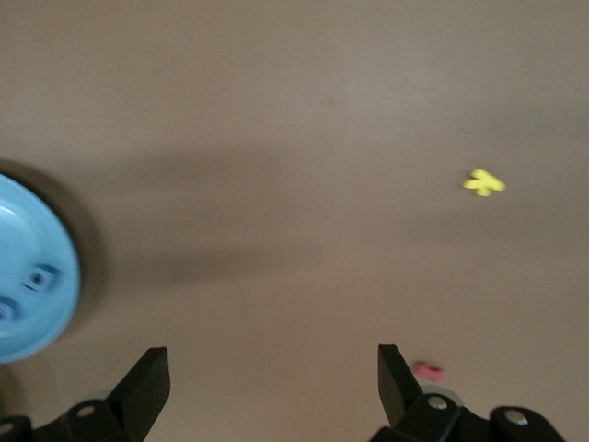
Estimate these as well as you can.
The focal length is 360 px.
Question: Where is the blue plate at [40, 266] left-right relative to the gripper fingers, and how far?
Answer: I'd say 24.0 centimetres left.

Question: What's the approach-axis offset to the blue plate at [40, 266] from the fingertips?
Answer: Close to 18.7 centimetres.

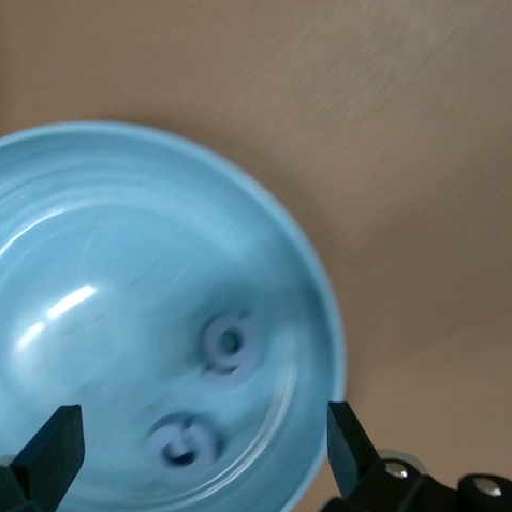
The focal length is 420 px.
Question: Where is the blue plate at [99, 265] left-right relative to the gripper fingers, and how far?
Answer: I'd say 4.9 centimetres left.

Question: What's the approach-axis offset to the blue plate at [99, 265] from the fingertips?
Answer: Close to 3.0 centimetres.

